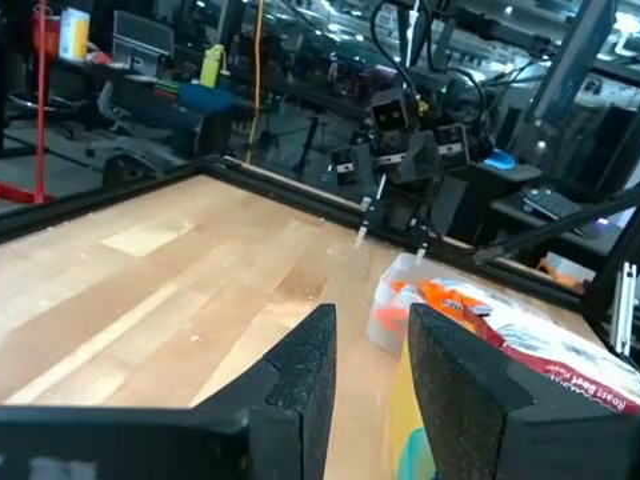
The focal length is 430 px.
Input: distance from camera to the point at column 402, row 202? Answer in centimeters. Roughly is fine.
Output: 74 cm
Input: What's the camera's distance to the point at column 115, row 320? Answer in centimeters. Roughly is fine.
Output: 36 cm
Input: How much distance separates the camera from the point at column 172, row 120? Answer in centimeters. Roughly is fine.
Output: 215 cm
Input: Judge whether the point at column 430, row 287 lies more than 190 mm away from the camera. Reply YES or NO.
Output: YES
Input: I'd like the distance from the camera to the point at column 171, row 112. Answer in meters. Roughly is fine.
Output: 2.12 m
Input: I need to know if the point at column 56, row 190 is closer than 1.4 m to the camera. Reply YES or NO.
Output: NO
